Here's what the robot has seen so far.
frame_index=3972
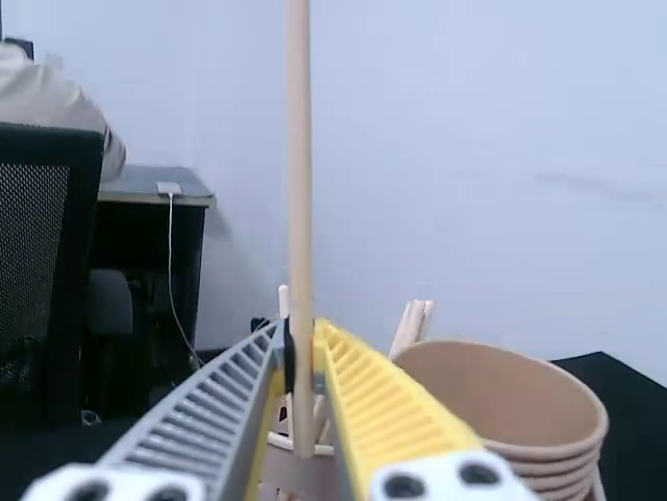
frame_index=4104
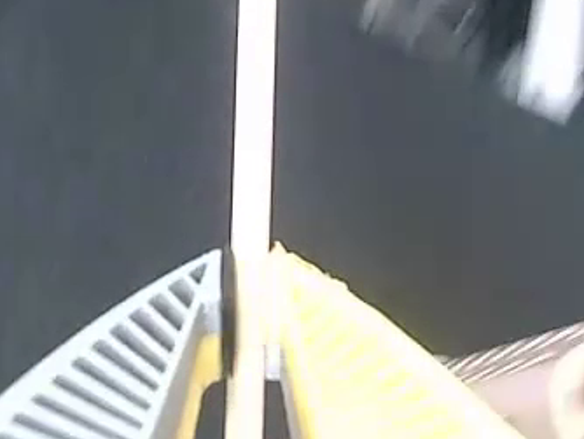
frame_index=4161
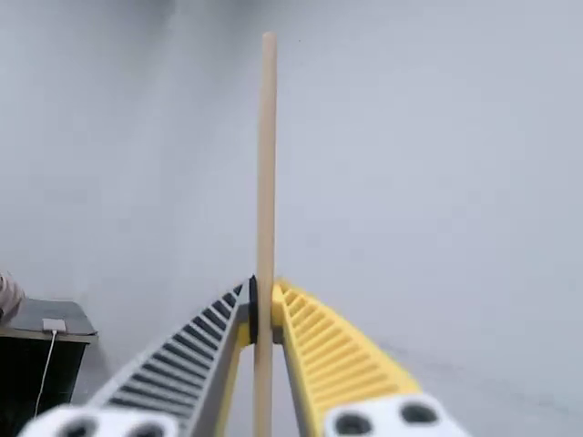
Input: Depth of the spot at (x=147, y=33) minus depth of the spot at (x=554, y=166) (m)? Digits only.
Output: 1.0
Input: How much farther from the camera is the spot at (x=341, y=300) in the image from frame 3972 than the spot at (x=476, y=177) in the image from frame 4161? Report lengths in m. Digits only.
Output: 0.6
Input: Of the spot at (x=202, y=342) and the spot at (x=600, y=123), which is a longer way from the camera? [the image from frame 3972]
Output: spot at (x=202, y=342)
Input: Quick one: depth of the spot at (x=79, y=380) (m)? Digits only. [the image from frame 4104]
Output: 0.1
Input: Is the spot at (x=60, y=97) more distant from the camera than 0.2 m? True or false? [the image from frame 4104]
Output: True.
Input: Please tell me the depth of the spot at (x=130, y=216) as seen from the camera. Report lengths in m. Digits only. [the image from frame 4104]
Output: 0.3
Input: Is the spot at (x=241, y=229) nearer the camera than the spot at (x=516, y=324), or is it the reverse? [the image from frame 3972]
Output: spot at (x=516, y=324)
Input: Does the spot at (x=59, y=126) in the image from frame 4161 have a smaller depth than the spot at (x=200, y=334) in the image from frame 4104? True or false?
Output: False.
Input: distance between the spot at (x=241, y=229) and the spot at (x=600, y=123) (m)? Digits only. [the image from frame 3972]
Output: 1.2
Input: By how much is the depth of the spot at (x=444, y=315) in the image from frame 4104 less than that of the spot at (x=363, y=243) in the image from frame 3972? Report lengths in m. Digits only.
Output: 0.8
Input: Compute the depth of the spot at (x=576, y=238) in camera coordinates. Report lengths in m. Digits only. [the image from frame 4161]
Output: 0.6
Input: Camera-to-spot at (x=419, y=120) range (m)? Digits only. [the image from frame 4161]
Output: 0.8
